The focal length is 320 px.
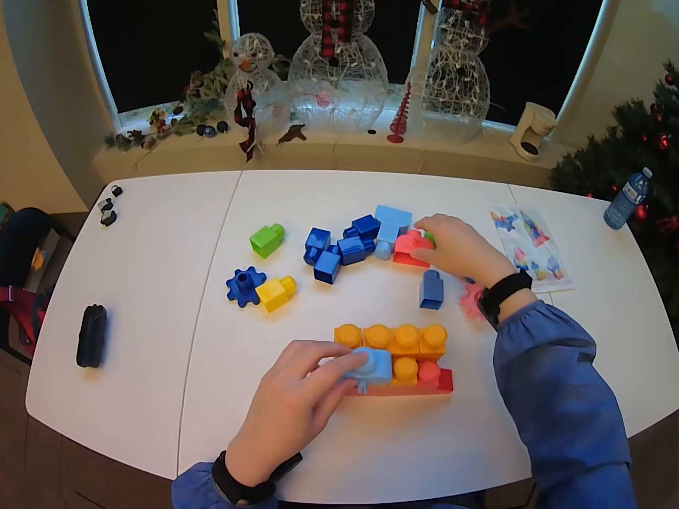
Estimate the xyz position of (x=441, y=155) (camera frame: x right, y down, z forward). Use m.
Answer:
(0.451, -0.446, 1.319)

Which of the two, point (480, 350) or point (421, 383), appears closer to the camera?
point (421, 383)

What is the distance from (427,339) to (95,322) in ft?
1.699

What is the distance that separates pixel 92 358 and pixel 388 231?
1.778 feet

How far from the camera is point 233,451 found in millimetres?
249

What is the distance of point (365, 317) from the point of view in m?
0.452

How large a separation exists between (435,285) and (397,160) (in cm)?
98.7

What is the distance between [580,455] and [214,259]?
570mm

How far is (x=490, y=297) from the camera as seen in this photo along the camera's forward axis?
327 millimetres

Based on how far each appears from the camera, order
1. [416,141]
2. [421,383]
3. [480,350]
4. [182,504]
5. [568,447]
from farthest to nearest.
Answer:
[416,141], [480,350], [421,383], [182,504], [568,447]

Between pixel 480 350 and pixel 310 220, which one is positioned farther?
pixel 310 220

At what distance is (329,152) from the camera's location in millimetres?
1291

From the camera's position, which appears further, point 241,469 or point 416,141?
point 416,141

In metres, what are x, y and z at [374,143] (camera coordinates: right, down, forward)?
(0.148, -0.485, 1.309)

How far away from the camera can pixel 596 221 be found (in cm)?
58.4

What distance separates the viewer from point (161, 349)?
0.410 metres

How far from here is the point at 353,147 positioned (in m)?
1.304

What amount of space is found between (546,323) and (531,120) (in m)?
1.325

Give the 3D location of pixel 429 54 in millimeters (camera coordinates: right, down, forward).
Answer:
(367, -870, 1127)

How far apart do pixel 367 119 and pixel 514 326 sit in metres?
1.196

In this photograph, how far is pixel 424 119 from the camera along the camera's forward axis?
1245mm

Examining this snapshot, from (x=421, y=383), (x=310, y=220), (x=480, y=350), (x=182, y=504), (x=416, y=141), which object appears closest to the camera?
(x=182, y=504)

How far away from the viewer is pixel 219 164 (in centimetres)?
125.7
